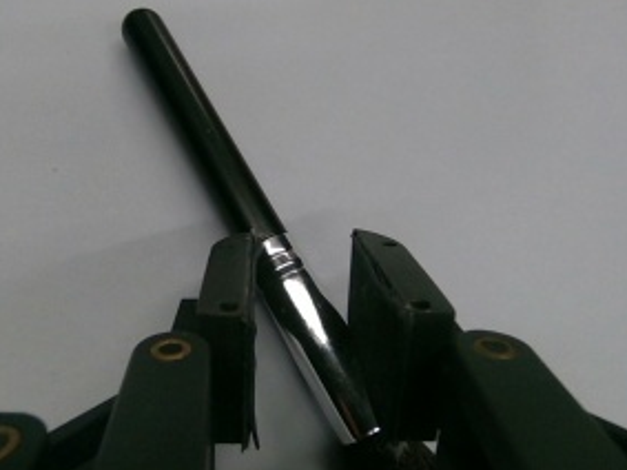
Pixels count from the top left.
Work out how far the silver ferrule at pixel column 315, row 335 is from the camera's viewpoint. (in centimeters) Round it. Around 9 cm.
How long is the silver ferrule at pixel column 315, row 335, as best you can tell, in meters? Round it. Around 0.04 m.
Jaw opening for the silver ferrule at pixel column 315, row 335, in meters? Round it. Around 0.01 m.
